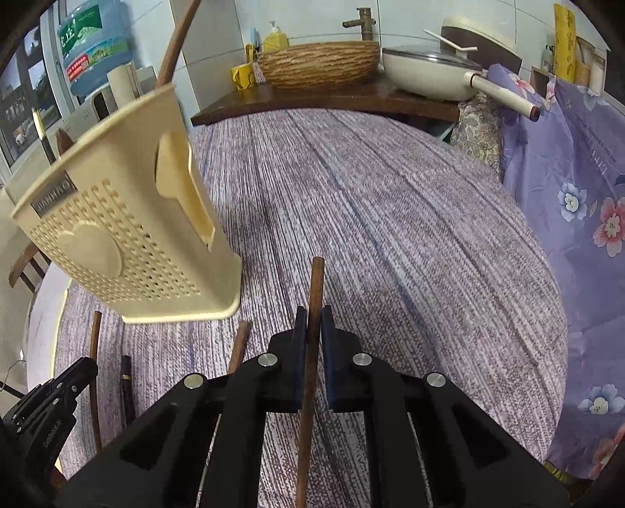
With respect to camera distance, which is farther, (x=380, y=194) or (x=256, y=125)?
(x=256, y=125)

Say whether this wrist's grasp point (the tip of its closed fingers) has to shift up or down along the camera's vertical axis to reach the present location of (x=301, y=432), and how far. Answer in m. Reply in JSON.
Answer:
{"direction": "down", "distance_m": 0.052}

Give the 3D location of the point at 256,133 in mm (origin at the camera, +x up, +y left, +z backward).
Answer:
(212, 101, -386)

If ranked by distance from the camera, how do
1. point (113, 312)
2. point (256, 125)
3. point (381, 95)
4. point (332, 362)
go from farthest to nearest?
point (381, 95)
point (256, 125)
point (113, 312)
point (332, 362)

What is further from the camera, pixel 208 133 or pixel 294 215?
pixel 208 133

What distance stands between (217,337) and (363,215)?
16.6 cm

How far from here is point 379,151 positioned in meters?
0.298

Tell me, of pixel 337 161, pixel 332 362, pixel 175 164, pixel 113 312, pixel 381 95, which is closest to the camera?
pixel 332 362

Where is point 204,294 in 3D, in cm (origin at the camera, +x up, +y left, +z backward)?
(-2.8, 7.2, -14.7)

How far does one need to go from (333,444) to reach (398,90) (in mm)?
726

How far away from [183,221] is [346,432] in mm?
151

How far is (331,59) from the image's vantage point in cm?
45.5

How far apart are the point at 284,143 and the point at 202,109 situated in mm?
575

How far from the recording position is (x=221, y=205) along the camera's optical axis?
259 millimetres

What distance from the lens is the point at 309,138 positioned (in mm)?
343

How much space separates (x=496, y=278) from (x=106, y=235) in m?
0.275

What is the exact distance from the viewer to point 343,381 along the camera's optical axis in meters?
0.067

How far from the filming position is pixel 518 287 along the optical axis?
151 mm

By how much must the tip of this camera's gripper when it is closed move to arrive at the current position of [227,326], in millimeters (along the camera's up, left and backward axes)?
(-19, 66, -37)

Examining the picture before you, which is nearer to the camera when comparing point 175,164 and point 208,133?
point 175,164

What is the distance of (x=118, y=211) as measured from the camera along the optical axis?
0.266 ft

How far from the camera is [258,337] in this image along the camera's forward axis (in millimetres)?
159

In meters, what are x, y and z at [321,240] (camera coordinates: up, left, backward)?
(0.010, -0.007, -0.209)

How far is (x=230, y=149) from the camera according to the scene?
35.7cm

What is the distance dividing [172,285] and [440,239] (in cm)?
21.4

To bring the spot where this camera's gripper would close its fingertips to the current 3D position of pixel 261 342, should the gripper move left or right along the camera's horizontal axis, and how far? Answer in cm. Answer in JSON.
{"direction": "left", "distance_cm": 3.7}

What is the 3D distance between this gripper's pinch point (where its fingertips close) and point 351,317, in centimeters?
4.2
